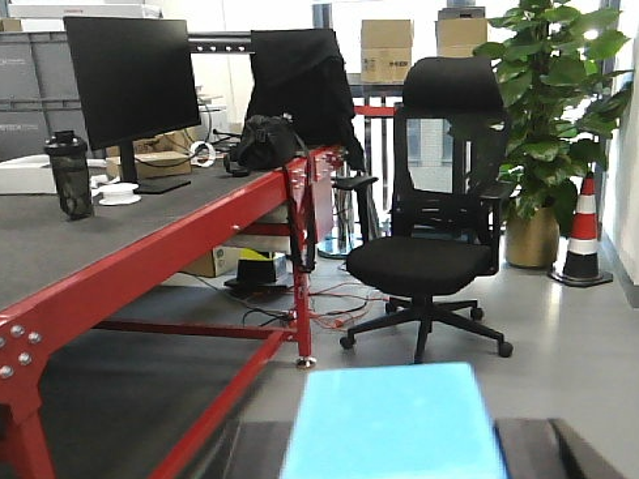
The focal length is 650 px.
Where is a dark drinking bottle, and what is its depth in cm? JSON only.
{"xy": [68, 175], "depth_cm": 152.9}
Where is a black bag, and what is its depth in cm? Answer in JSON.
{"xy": [268, 142], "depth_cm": 203.0}
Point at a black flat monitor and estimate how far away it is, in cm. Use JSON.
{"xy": [131, 82], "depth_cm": 171.0}
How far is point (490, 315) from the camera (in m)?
2.72
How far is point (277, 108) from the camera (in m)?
2.42
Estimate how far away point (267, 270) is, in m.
2.94
